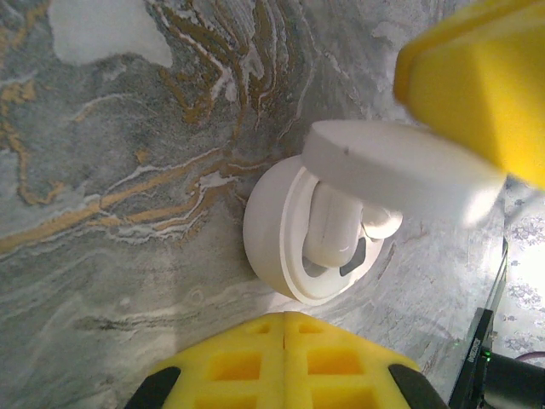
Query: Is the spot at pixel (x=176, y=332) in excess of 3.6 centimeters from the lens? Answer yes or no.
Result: Yes
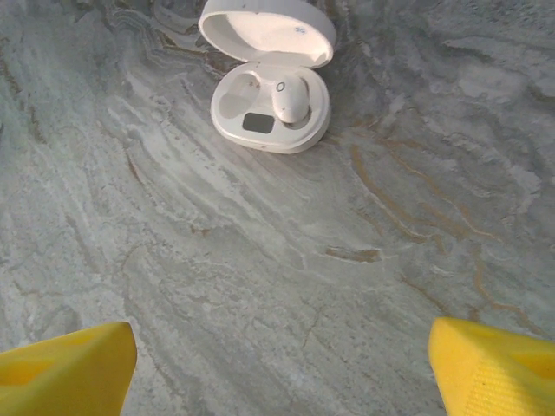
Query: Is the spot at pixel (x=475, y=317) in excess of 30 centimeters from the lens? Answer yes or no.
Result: No
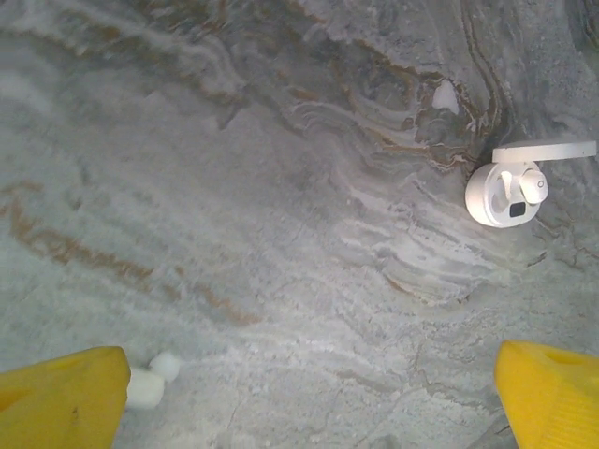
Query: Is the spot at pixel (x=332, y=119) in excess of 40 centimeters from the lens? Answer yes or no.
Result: No
